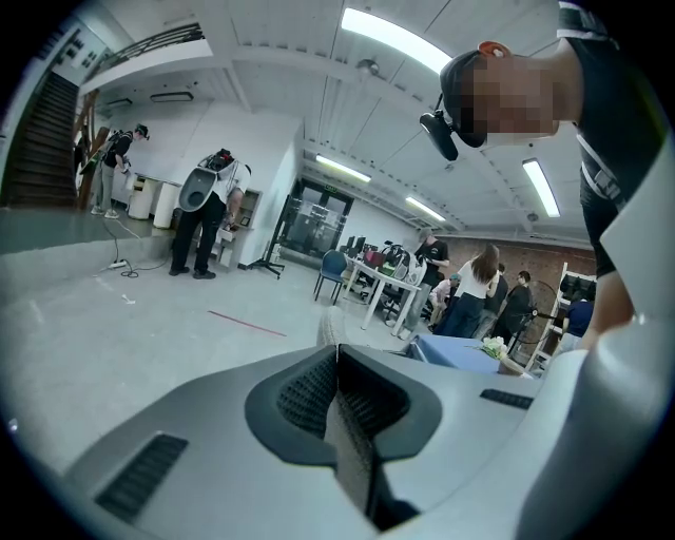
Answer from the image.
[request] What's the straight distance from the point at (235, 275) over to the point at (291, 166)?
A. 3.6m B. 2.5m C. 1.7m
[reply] B. 2.5m
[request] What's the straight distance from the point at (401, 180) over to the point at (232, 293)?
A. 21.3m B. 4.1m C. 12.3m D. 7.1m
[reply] B. 4.1m
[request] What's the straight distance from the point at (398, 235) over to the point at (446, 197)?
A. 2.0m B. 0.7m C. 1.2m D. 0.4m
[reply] A. 2.0m
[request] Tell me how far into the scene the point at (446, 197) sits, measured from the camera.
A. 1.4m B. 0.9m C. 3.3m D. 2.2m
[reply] C. 3.3m
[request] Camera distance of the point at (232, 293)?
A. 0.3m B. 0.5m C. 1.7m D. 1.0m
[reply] C. 1.7m
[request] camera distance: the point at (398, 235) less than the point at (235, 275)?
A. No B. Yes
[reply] A. No
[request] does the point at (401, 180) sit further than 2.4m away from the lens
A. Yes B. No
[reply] A. Yes
